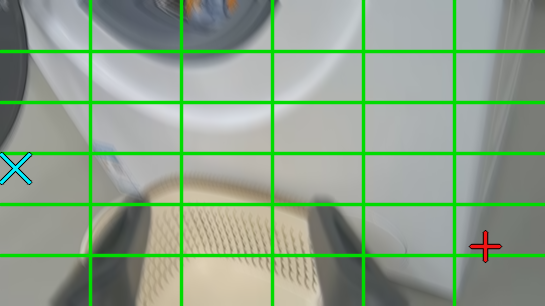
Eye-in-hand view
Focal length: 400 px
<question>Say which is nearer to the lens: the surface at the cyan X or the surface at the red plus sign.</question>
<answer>The surface at the red plus sign</answer>
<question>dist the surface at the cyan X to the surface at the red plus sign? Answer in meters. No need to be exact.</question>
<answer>0.92 metres</answer>
